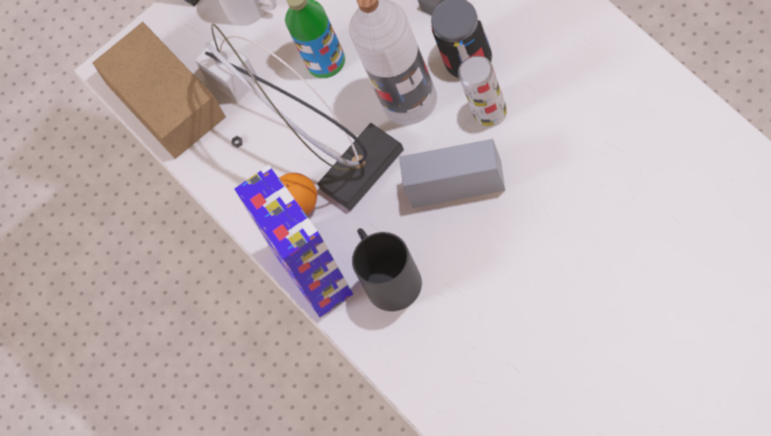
<question>Camera-to-bottle at (315, 38) range?</question>
<answer>3.49 m</answer>
<question>Check which of the spot at pixel (452, 201) and the spot at pixel (386, 408) is farther from the camera.</question>
<answer>the spot at pixel (386, 408)</answer>
<question>Estimate depth: the mug at (386, 271).</question>
<answer>3.43 m</answer>
<question>Is the can at (482, 91) in excess of 2 m from the lens? (Y/N)</question>
<answer>Y</answer>
